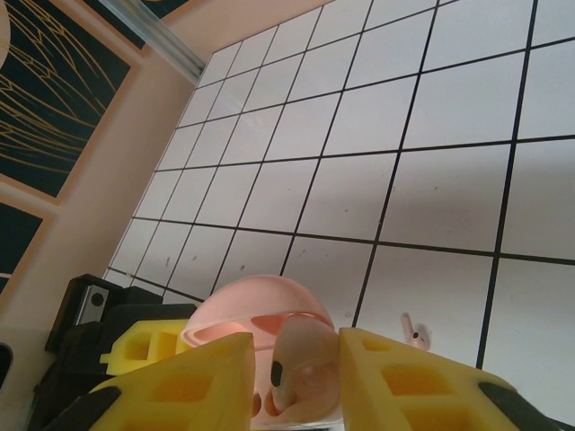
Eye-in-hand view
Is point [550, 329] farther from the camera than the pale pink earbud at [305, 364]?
yes
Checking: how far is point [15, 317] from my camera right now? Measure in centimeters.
60.0cm
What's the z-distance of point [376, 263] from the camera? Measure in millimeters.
319mm
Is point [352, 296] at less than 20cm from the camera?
no
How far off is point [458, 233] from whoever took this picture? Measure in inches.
11.3in
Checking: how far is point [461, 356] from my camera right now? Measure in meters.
0.248m
